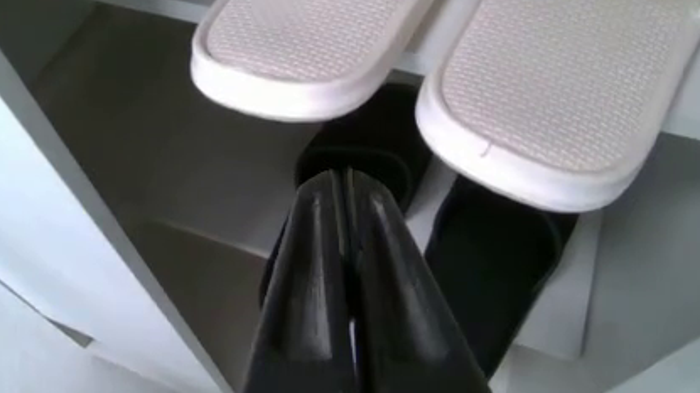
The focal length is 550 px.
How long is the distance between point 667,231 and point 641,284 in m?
0.034

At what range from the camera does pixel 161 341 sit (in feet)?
1.546

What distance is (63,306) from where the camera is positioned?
529mm

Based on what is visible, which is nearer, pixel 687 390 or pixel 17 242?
pixel 687 390

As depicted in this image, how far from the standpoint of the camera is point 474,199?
1.424ft

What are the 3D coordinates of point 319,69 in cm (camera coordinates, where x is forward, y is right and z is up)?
(19.0, -1.1, 4.3)

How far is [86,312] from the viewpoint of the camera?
0.510 m

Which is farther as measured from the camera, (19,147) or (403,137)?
(403,137)

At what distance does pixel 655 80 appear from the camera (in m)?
0.188

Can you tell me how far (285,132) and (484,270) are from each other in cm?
20.4

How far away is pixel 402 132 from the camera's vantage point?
1.481 feet

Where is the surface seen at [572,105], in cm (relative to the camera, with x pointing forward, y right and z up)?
(17.9, 6.8, 2.8)

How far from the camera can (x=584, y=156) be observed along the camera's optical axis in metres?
0.169

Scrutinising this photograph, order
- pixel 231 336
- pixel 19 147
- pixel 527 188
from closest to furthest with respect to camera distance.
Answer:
pixel 527 188 → pixel 19 147 → pixel 231 336

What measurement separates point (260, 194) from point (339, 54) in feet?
0.908

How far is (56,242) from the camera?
1.102ft

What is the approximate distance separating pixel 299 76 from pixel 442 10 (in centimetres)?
6.8

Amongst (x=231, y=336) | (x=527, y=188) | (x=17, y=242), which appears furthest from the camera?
(x=231, y=336)

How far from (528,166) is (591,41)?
58 mm

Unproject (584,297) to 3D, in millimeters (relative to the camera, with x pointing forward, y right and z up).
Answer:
(413, 168, -74)

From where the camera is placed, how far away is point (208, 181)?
0.470m

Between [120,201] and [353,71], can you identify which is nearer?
[353,71]

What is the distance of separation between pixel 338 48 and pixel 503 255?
0.264m
